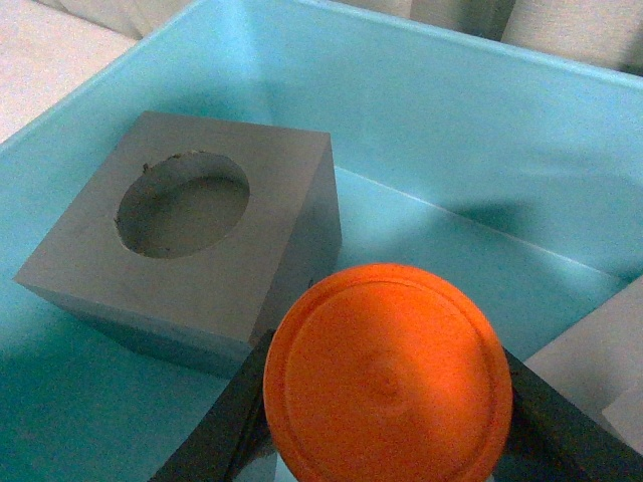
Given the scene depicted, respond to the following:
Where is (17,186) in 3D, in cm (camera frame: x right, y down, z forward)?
(-12.0, -2.4, 15.6)

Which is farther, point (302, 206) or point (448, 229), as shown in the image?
point (448, 229)

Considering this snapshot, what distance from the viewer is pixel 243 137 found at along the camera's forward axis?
0.172 m

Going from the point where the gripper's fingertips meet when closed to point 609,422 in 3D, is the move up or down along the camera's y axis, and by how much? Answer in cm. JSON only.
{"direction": "down", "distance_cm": 2.3}

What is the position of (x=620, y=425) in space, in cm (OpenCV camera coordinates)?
(7.7, 4.6, 10.2)

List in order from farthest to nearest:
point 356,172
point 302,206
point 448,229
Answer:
point 356,172 → point 448,229 → point 302,206

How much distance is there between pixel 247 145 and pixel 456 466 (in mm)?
141

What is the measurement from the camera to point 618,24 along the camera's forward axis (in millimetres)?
159

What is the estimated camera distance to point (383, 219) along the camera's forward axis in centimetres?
24.4

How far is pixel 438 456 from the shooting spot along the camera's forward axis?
68 millimetres

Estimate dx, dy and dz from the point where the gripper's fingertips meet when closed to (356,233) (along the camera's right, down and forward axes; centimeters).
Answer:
(1.2, -3.0, 14.0)

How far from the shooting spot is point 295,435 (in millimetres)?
70

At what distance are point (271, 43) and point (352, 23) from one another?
55 millimetres

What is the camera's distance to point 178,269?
0.137 metres

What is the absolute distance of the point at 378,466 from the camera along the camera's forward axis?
6.8 cm

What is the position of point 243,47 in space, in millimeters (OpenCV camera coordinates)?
(-45, -114, 228)

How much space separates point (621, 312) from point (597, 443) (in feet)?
0.253

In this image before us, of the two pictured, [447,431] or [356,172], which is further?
[356,172]

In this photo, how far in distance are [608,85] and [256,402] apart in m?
0.168

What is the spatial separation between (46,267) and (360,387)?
128 mm

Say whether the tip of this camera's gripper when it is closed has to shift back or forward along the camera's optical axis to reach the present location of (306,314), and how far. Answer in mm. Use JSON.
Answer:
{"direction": "back", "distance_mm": 22}

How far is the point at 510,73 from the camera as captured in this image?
16.5cm

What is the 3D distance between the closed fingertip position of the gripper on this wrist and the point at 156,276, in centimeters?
7.5

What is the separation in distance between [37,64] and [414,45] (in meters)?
0.361

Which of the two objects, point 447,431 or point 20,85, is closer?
point 447,431

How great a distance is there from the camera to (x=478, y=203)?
0.225m

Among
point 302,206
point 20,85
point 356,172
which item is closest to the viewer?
point 302,206
